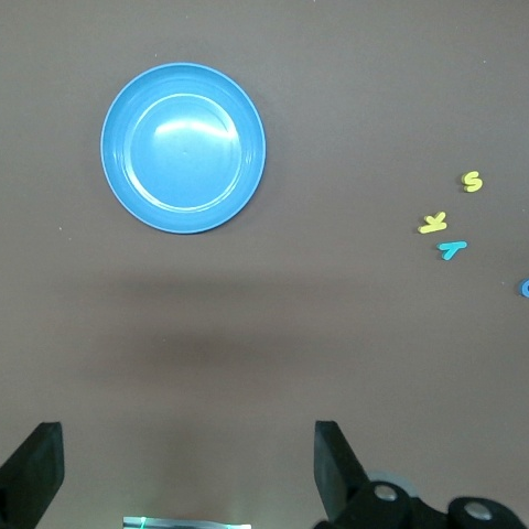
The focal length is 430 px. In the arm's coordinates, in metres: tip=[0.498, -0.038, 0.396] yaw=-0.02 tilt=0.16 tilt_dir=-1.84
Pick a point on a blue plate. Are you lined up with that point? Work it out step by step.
Blue plate: at (183, 137)
Spot straight below the gripper: (221, 243)
Error right in the picture ≈ -0.045 m
Error up in the picture ≈ 0.133 m
Picture right, in the arm's axes = (cos(yaw), sin(yaw)) = (cos(-0.02), sin(-0.02)) = (1.000, -0.020)
Picture up, in the arm's axes = (-sin(yaw), cos(yaw)) = (0.020, 1.000)
Move = error right × picture right + error up × picture up = -0.045 × (1.000, -0.020) + 0.133 × (0.020, 1.000) = (-0.042, 0.134) m
Target = tip + move = (0.498, -0.038) + (-0.042, 0.134) = (0.456, 0.096) m
Distance to move = √((-0.042)² + 0.134²) = 0.140 m
Lined up (within 0.02 m)? 0.140 ≥ 0.02, so no
